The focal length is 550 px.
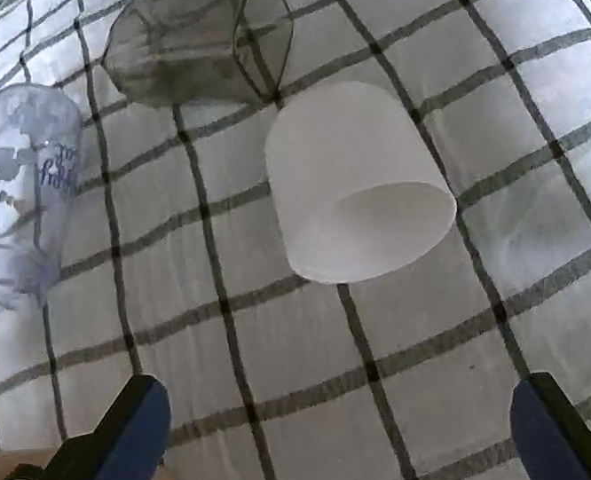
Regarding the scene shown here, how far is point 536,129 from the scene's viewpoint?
23.8 cm

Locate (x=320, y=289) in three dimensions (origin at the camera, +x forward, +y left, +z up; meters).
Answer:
(0.248, -0.011, -0.023)

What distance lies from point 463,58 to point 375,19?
0.195 ft

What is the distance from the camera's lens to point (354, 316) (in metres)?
0.238

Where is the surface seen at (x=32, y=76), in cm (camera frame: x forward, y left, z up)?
(39.3, 21.5, 13.0)

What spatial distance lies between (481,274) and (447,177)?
0.050 m

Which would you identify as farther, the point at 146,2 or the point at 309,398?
the point at 146,2

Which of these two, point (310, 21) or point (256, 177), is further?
point (310, 21)

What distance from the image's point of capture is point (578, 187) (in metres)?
0.222

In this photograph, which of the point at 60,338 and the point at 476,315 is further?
the point at 60,338

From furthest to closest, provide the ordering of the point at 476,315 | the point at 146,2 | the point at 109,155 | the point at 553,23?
the point at 109,155, the point at 146,2, the point at 553,23, the point at 476,315

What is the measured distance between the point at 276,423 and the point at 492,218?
0.132m

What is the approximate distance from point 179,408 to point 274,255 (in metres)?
0.087

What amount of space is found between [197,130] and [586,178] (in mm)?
209

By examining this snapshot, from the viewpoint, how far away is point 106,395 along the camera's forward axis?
0.876 feet

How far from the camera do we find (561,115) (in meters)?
0.236

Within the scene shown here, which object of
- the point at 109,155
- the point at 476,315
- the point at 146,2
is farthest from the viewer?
the point at 109,155

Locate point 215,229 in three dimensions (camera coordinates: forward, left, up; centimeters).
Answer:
(27.9, 4.1, 0.5)

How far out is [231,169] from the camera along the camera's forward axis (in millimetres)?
289

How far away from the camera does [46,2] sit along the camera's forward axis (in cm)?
43.0

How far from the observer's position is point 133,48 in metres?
0.278

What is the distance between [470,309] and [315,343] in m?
0.070

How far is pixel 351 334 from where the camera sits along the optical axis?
236 mm
